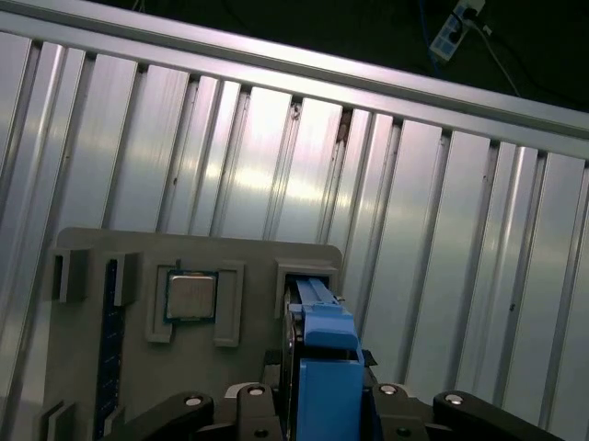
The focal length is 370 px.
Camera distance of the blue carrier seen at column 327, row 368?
0.118m
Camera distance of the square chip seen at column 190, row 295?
0.256m
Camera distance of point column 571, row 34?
1.175m
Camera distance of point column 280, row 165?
0.282m
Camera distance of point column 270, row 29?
1.108m
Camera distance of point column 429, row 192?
0.286m
